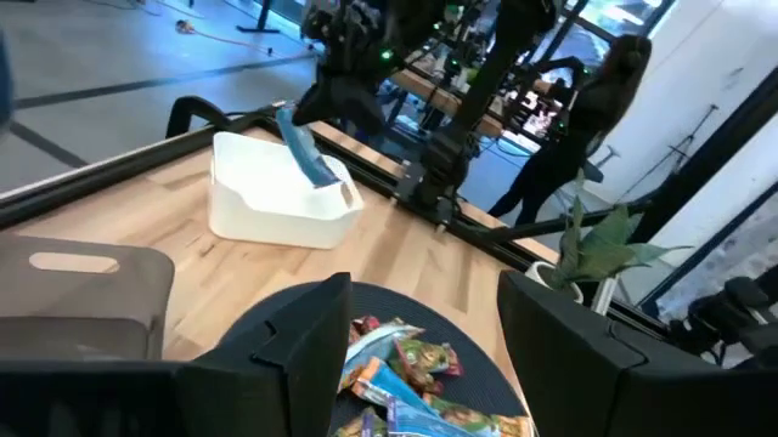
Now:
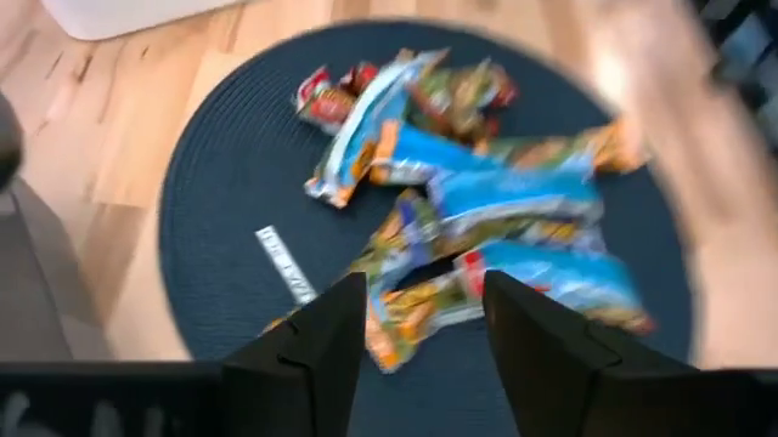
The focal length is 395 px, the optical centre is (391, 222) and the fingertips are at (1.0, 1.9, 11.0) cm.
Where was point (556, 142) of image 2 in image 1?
[476, 415]
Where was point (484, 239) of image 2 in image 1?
out of view
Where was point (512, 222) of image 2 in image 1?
out of view
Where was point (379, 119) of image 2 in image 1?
[371, 354]
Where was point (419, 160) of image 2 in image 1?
[386, 390]
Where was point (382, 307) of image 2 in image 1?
out of view
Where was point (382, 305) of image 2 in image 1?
out of view
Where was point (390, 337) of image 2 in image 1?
out of view
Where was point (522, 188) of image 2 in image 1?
[448, 433]
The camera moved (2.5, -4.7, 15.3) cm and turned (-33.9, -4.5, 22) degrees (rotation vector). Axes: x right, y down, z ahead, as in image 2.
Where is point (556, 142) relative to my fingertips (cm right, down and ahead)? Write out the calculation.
Same point in image 1: (476, 415)
Lens distortion: small
With the camera's turn undone = (476, 415) rotated by (33.9, 4.5, -22) degrees = (521, 125)
Shift in x = 521 − 556 = -35 px
Pixels from centre = 521 − 391 = 130 px
Depth = (focal length × move right − pixels from centre × move ahead) ÷ shift = (395 × 2.5 − 130 × 15.3) ÷ (-35) = (987.5 − 1989) ÷ (-35) = -1001.5 ÷ (-35) = 28.6 cm
Right of the camera = (x − centre x) × depth ÷ focal length = (556 − 391) × 28.6 ÷ 395 = 11.9 cm
Down from the camera = (y − centre y) × depth ÷ focal length = (142 − 222) × 28.6 ÷ 395 = -5.8 cm
Offset = (right, down, depth) − fingertips = (11.9, -5.8, 28.6) − (1.0, 1.9, 11.0) = (10.9, -7.7, 17.6) cm
Would the fingertips close on that exact spot? no
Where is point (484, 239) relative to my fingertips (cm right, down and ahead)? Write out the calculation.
Same point in image 1: out of view, so can't triangulate
Estimated depth ≈ 24.2 cm
Right of the camera = (x − centre x) × depth ÷ focal length = (484 − 391) × 24.2 ÷ 395 = 5.7 cm
Down from the camera = (y − centre y) × depth ÷ focal length = (239 − 222) × 24.2 ÷ 395 = 1.0 cm
Offset = (right, down, depth) − fingertips = (5.7, 1.0, 24.2) − (1.0, 1.9, 11.0) = (4.7, -0.9, 13.2) cm
Would the fingertips close on that exact spot? no
